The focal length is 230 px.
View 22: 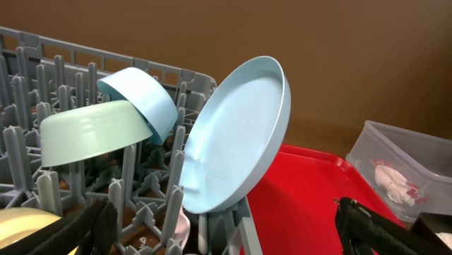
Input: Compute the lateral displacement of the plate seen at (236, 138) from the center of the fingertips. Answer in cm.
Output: Right: 1.3 centimetres.
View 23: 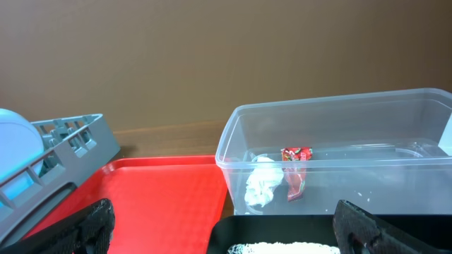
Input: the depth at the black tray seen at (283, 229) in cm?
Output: 26.8 centimetres.
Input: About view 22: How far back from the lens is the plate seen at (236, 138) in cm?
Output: 27.5 centimetres.
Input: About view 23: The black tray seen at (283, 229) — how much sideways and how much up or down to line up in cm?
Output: Right: 6.9 centimetres, down: 15.1 centimetres.
